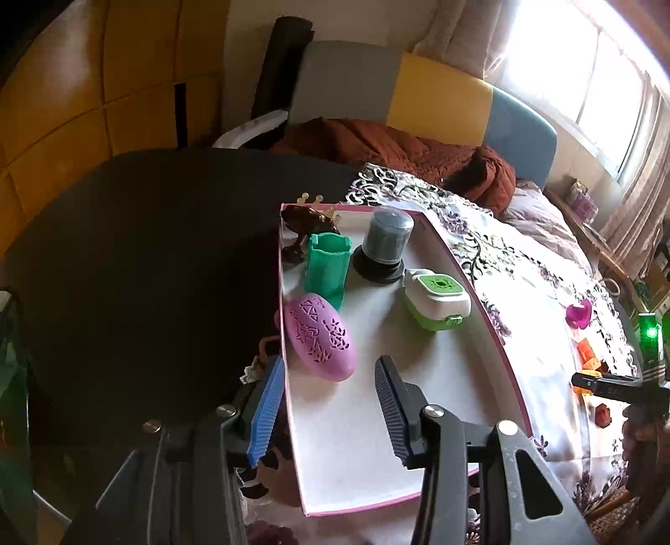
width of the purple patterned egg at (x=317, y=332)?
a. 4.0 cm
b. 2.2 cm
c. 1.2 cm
a.
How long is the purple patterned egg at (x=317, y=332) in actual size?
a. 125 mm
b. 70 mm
b.
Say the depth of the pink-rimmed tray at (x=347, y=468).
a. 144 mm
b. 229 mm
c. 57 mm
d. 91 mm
a.
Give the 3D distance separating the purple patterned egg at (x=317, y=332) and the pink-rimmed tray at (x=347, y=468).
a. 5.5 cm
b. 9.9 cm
b.
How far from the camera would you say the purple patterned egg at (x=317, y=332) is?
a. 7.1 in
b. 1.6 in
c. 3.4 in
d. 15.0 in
a.
